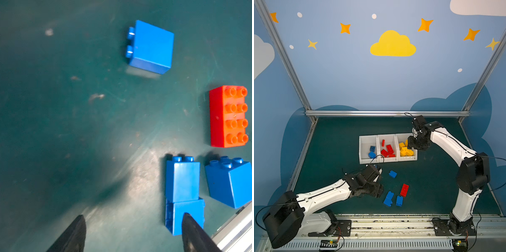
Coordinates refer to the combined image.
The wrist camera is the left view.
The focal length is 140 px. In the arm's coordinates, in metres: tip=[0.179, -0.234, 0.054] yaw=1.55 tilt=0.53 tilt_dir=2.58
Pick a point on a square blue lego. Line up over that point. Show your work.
Square blue lego: at (149, 47)
Spot straight below the gripper: (117, 187)
Gap right in the image ≈ 0.026 m
Gap up in the image ≈ 0.123 m
Image right, in the arm's axes = (cos(yaw), sin(yaw)) = (cos(1.55), sin(1.55)) = (0.021, 1.000)
Image up, in the arm's axes = (-sin(yaw), cos(yaw)) = (-1.000, 0.021)
Move = gap right · image right + gap up · image up = 0.026 · (0.021, 1.000) + 0.123 · (-1.000, 0.021) = (-0.122, 0.029) m
Target = tip + move = (0.179, -0.234) + (-0.122, 0.029) = (0.057, -0.205) m
Length of the move = √((-0.122)² + 0.029²) = 0.125 m
Lined up already (within 0.02 m)? 0.125 ≥ 0.02, so no
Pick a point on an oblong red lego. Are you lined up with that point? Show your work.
Oblong red lego: at (227, 116)
Spot straight below the gripper: (117, 187)
Gap right in the image ≈ 0.121 m
Gap up in the image ≈ 0.067 m
Image right, in the arm's axes = (cos(yaw), sin(yaw)) = (cos(1.55), sin(1.55)) = (0.021, 1.000)
Image up, in the arm's axes = (-sin(yaw), cos(yaw)) = (-1.000, 0.021)
Move = gap right · image right + gap up · image up = 0.121 · (0.021, 1.000) + 0.067 · (-1.000, 0.021) = (-0.064, 0.122) m
Target = tip + move = (0.179, -0.234) + (-0.064, 0.122) = (0.115, -0.112) m
Length of the move = √((-0.064)² + 0.122²) = 0.138 m
Lined up (within 0.02 m)? 0.138 ≥ 0.02, so no
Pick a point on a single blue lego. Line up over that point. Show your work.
Single blue lego: at (230, 185)
Spot straight below the gripper: (117, 187)
Gap right in the image ≈ 0.113 m
Gap up in the image ≈ -0.001 m
Image right, in the arm's axes = (cos(yaw), sin(yaw)) = (cos(1.55), sin(1.55)) = (0.021, 1.000)
Image up, in the arm's axes = (-sin(yaw), cos(yaw)) = (-1.000, 0.021)
Move = gap right · image right + gap up · image up = 0.113 · (0.021, 1.000) + (-0.001) · (-1.000, 0.021) = (0.003, 0.113) m
Target = tip + move = (0.179, -0.234) + (0.003, 0.113) = (0.182, -0.121) m
Length of the move = √(0.003² + 0.113²) = 0.113 m
Lined up already (within 0.02 m)? 0.113 ≥ 0.02, so no
